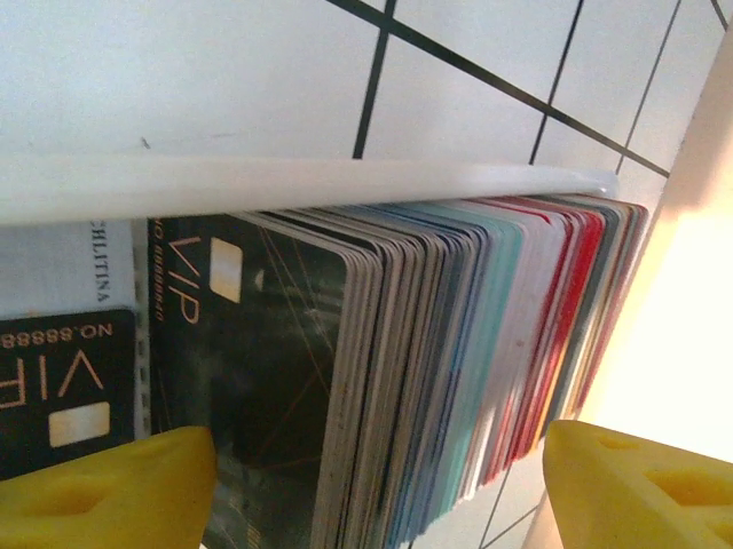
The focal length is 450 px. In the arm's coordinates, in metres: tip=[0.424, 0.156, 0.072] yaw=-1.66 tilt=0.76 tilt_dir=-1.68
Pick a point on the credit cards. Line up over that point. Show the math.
Credit cards: at (458, 343)
Where the gripper would land: (376, 446)
Error right in the picture ≈ 0.023 m
Error up in the picture ≈ 0.017 m
Picture right, in the arm's axes = (cos(yaw), sin(yaw)) = (cos(-1.66), sin(-1.66)) = (-0.089, -0.996)
Picture up, in the arm's axes = (-sin(yaw), cos(yaw)) = (0.996, -0.089)
Move = error right × picture right + error up × picture up = 0.023 × (-0.089, -0.996) + 0.017 × (0.996, -0.089) = (0.015, -0.024) m
New position = tip + move = (0.424, 0.156) + (0.015, -0.024) = (0.439, 0.132) m
Distance to move = √(0.015² + (-0.024)²) = 0.028 m
Lined up to begin with (within 0.02 m)? 0.028 ≥ 0.02, so no
